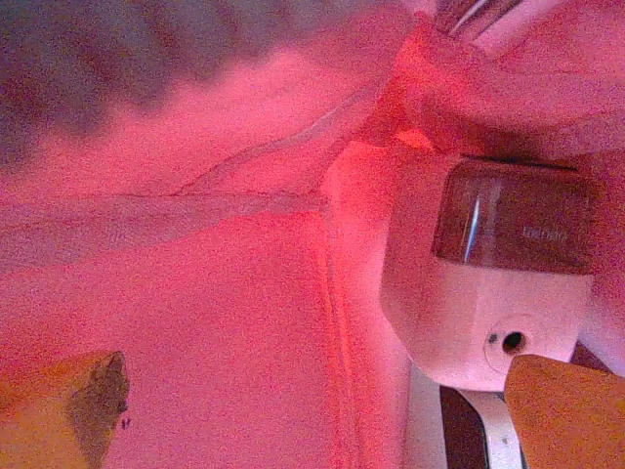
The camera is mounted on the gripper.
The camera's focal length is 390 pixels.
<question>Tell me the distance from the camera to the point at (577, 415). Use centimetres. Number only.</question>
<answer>7.0</answer>
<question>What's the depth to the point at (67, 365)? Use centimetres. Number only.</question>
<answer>8.3</answer>
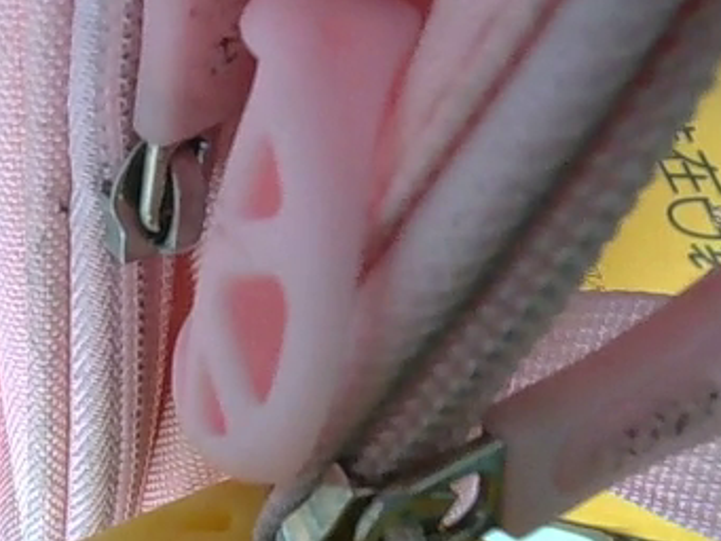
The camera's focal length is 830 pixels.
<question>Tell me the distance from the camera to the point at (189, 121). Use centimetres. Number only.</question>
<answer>7.9</answer>
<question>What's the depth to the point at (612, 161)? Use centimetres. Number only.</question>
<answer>6.0</answer>
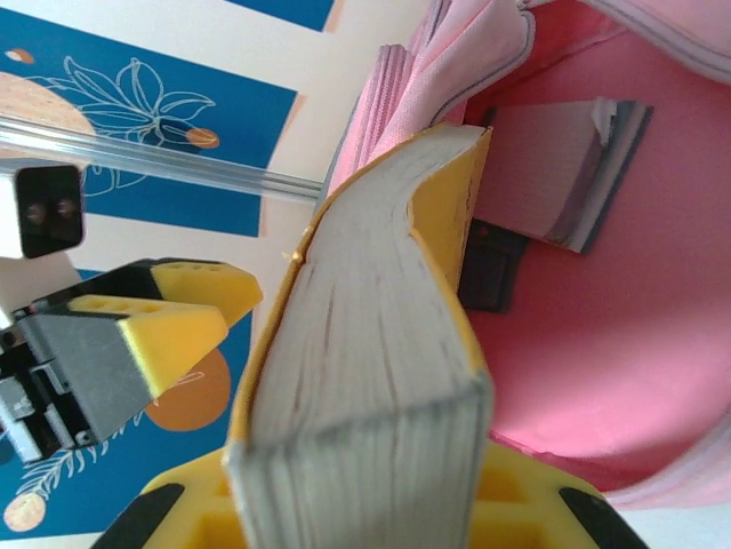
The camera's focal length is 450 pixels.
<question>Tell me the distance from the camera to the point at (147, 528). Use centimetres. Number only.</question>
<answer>5.4</answer>
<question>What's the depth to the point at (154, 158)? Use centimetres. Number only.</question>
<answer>87.3</answer>
